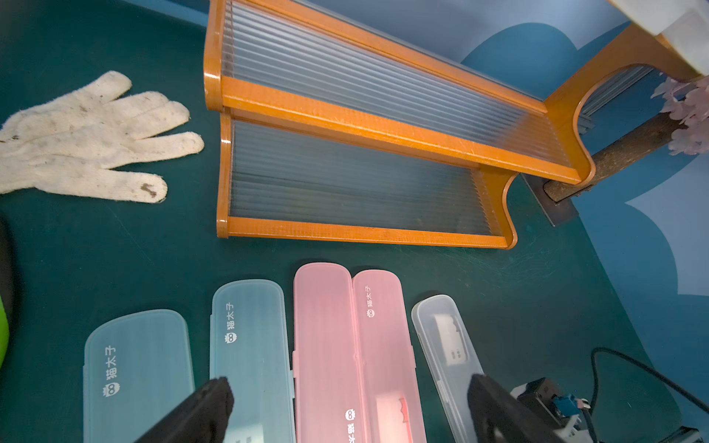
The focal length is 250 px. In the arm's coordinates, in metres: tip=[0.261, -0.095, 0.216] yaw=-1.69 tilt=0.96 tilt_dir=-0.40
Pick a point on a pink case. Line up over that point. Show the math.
Pink case: at (358, 402)
Spot straight below the gripper: (280, 370)
Error right in the image: about 0.087 m
Error up in the image: about -0.031 m
Image right, in the arm's axes = (cos(yaw), sin(yaw)) = (cos(-1.69), sin(-1.69)) = (-0.119, -0.993)
Image up, in the arm's axes = (-sin(yaw), cos(yaw)) = (0.993, -0.119)
Move = error right * image right + error up * image up = 0.087 * (-0.119, -0.993) + (-0.031) * (0.993, -0.119) = (-0.041, -0.083) m
Goal = tip + move = (0.261, -0.095) + (-0.041, -0.083) = (0.220, -0.178) m
Length of the move = sqrt((-0.041)^2 + (-0.083)^2) = 0.093 m
Lined up before the move (within 0.02 m)? 0.093 >= 0.02, so no
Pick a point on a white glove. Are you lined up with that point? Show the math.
White glove: at (87, 133)
Spot straight below the gripper: (280, 370)
Error right in the image: about -0.234 m
Error up in the image: about 0.221 m
Image right, in the arm's axes = (cos(yaw), sin(yaw)) = (cos(-1.69), sin(-1.69)) = (-0.119, -0.993)
Image up, in the arm's axes = (-sin(yaw), cos(yaw)) = (0.993, -0.119)
Move = error right * image right + error up * image up = -0.234 * (-0.119, -0.993) + 0.221 * (0.993, -0.119) = (0.247, 0.206) m
Goal = tip + move = (0.261, -0.095) + (0.247, 0.206) = (0.508, 0.111) m
Length of the move = sqrt(0.247^2 + 0.206^2) = 0.322 m
Lined up (within 0.02 m)? 0.322 >= 0.02, so no
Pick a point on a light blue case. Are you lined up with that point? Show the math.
Light blue case: at (249, 342)
Spot straight below the gripper: (280, 370)
Error right in the image: about -0.035 m
Error up in the image: about 0.024 m
Image right, in the arm's axes = (cos(yaw), sin(yaw)) = (cos(-1.69), sin(-1.69)) = (-0.119, -0.993)
Image up, in the arm's axes = (-sin(yaw), cos(yaw)) = (0.993, -0.119)
Move = error right * image right + error up * image up = -0.035 * (-0.119, -0.993) + 0.024 * (0.993, -0.119) = (0.028, 0.032) m
Goal = tip + move = (0.261, -0.095) + (0.028, 0.032) = (0.289, -0.063) m
Length of the move = sqrt(0.028^2 + 0.032^2) = 0.043 m
Lined up (within 0.02 m)? 0.043 >= 0.02, so no
